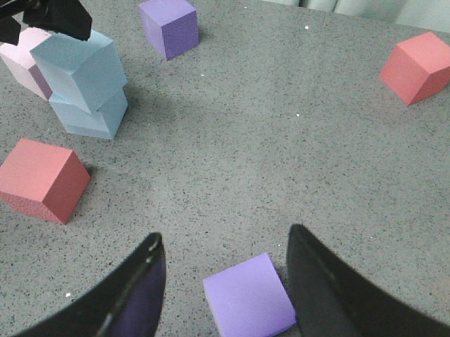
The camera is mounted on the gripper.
Question: Measure the sideways offset of the purple cube seen at column 169, row 20 from the jaws. In mm, please.
Answer: left by 79

Question: Which way is the red cube seen at column 44, row 178 from the gripper, left or right?
Answer: left

Question: Looking at this wrist-camera photo, should the end effector go up or down to be pointed right at the blue block seen at column 81, row 70?
Answer: up

Question: left or right of the gripper, the blue block seen at column 81, row 70?
Answer: left

Question: How much more forward travel do the fingers need to be level with the blue block seen at column 81, row 70? In mm, please. Just the number.
Answer: 250

Question: Check the wrist cam and decide if the hand goes up or down to aim at the purple cube seen at column 169, row 20.
Answer: up

